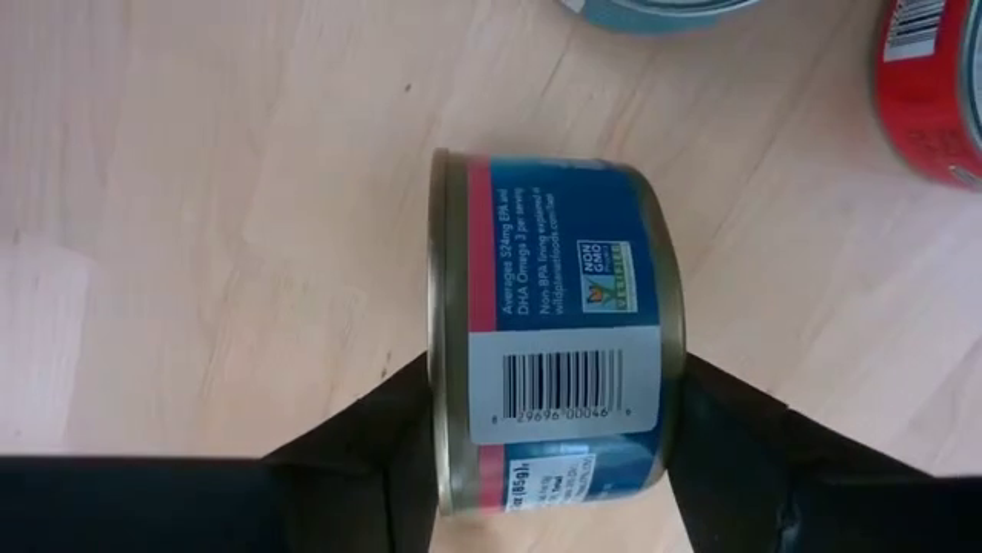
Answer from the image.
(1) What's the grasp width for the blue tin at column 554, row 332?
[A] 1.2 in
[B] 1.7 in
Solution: [B]
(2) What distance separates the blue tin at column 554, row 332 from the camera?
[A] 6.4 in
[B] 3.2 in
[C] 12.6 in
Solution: [B]
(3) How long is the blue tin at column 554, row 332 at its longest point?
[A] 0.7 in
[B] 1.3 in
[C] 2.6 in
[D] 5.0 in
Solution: [C]
